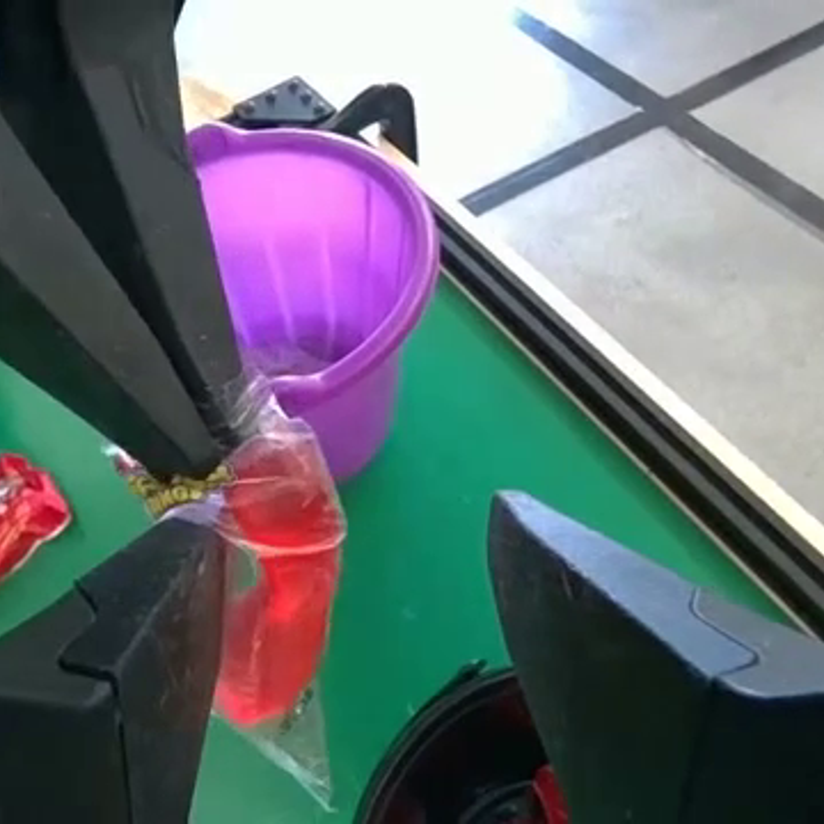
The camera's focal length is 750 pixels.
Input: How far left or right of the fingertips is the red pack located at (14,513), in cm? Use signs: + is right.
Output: -17.3
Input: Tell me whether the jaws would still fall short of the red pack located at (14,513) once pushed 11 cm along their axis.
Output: Yep.
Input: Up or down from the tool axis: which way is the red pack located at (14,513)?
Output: down
